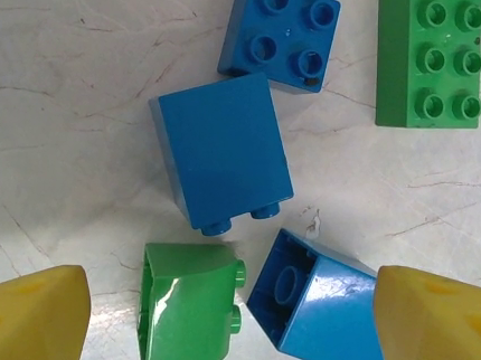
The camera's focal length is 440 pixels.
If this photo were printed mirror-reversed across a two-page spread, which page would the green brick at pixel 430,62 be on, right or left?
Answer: left
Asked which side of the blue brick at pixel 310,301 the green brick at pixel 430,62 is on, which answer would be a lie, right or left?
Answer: left
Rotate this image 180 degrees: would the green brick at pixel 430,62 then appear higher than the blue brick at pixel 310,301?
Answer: no
